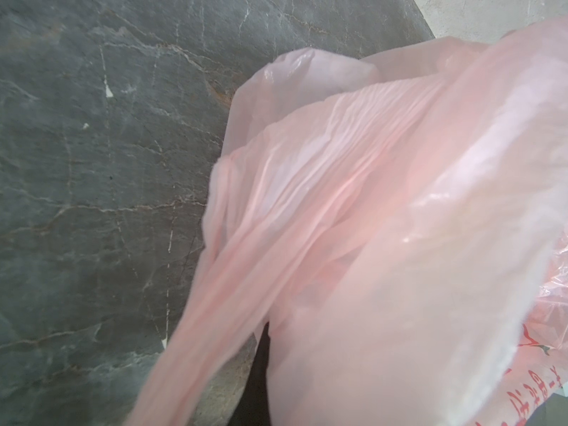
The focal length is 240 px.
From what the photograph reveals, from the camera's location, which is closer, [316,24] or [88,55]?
[88,55]

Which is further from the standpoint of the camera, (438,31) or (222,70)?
(438,31)

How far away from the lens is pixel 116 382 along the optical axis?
3.73 inches

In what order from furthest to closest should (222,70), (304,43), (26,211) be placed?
(304,43) > (222,70) > (26,211)

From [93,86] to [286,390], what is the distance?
0.129m

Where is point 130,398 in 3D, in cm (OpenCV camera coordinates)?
(-6.1, 6.9, 9.7)

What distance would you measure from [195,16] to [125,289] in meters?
0.130

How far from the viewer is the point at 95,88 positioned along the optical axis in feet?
0.312

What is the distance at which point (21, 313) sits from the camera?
81 mm

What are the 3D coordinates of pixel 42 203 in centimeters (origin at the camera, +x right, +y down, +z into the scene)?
(-8.7, -0.3, 8.4)

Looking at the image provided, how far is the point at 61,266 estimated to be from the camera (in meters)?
0.087

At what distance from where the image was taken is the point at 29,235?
0.270 feet

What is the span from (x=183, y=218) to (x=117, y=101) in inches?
2.13

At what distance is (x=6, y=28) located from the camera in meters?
0.080

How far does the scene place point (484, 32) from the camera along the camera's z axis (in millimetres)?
329

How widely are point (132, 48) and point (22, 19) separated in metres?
0.035

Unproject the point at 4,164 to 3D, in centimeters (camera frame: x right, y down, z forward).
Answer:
(-9.6, -1.6, 7.9)

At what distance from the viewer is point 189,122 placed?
0.383 ft

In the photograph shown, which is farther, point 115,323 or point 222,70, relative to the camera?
point 222,70

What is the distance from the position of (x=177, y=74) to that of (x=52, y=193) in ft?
0.235

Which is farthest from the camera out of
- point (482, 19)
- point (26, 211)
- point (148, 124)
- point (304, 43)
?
point (482, 19)

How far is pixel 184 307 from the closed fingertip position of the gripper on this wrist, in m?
0.046

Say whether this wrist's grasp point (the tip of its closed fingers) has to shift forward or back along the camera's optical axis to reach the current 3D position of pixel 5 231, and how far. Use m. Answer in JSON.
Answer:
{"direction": "back", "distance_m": 0.017}

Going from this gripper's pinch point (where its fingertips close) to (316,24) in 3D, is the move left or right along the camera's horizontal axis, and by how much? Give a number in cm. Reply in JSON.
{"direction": "right", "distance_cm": 2.7}

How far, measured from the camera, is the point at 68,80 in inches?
3.54

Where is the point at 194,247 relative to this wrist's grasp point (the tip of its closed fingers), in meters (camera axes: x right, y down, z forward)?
(-0.041, -0.032, 0.019)

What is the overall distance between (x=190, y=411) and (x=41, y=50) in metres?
0.153
